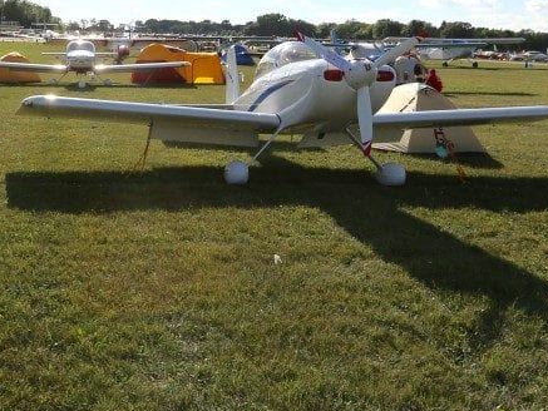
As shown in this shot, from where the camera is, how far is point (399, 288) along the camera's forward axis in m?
5.85

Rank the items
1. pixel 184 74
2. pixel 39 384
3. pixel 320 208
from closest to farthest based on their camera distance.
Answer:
pixel 39 384, pixel 320 208, pixel 184 74

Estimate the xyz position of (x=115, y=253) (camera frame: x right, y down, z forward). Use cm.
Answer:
(-150, 46, 638)

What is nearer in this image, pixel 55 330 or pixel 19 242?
pixel 55 330

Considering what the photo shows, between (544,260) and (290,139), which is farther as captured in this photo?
(290,139)

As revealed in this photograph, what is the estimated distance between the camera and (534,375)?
4475 millimetres

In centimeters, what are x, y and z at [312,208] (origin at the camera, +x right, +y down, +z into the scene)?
(47, 4, 855)

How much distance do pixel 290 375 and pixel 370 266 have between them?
233 centimetres

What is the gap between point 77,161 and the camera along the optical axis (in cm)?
1081

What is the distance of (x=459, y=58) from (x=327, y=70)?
58.9 metres

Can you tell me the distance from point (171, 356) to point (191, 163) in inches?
275

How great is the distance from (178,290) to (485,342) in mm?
2374

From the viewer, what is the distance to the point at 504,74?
153 feet

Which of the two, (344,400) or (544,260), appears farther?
(544,260)

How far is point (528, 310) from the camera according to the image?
5494 mm

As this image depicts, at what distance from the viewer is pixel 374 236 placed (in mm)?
7404

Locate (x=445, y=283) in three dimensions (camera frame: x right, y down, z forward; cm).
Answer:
(147, 68, 600)

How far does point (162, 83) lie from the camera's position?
28.5 metres

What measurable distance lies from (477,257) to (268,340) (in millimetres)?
2939

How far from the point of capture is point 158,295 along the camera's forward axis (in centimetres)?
544

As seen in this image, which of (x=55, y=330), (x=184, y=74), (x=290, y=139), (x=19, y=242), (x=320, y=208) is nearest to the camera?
(x=55, y=330)

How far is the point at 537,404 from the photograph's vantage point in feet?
13.5

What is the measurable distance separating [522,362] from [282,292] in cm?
191
